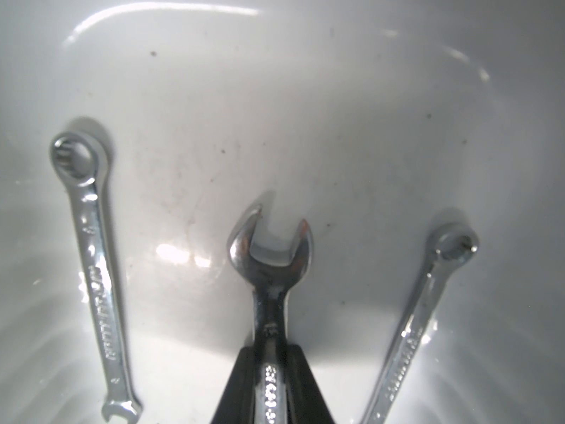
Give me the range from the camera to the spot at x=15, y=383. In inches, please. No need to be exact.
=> approx. 3 in
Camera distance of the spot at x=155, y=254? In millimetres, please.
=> approx. 79 mm
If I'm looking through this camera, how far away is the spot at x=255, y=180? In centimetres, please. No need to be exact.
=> approx. 7 cm
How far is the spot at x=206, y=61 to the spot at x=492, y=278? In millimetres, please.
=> approx. 114 mm
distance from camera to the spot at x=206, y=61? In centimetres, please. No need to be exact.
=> approx. 6 cm
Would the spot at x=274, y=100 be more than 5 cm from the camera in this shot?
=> yes
